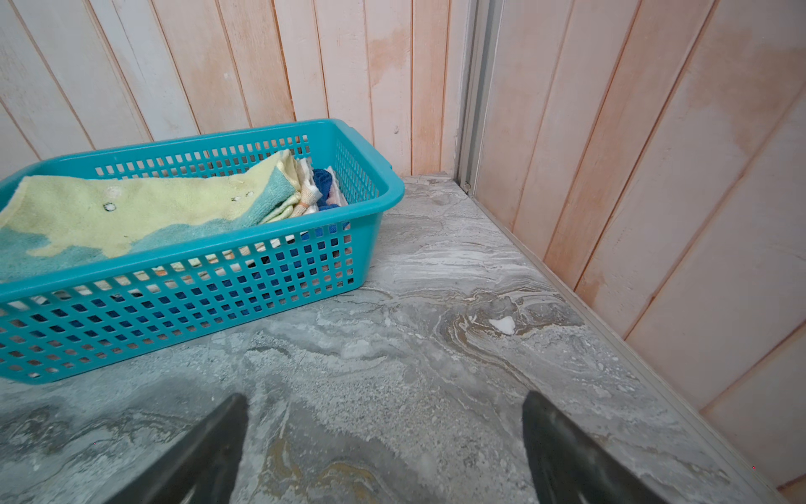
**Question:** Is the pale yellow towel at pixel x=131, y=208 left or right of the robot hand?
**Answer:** left

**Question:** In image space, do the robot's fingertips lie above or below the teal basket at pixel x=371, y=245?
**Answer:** below

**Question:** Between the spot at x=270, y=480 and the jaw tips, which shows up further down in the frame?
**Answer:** the spot at x=270, y=480

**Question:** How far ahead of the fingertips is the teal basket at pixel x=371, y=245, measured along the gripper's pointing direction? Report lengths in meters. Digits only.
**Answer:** 0.160

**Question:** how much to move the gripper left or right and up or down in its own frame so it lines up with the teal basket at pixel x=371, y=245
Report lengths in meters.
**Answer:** left: 0.009; down: 0.022

